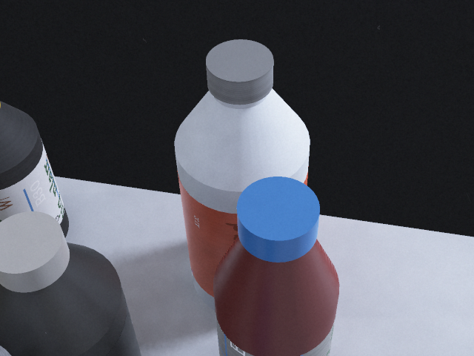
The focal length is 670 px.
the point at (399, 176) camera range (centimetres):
90.3
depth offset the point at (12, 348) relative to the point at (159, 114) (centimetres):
-64.1
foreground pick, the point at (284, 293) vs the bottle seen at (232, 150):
point at (284, 293)
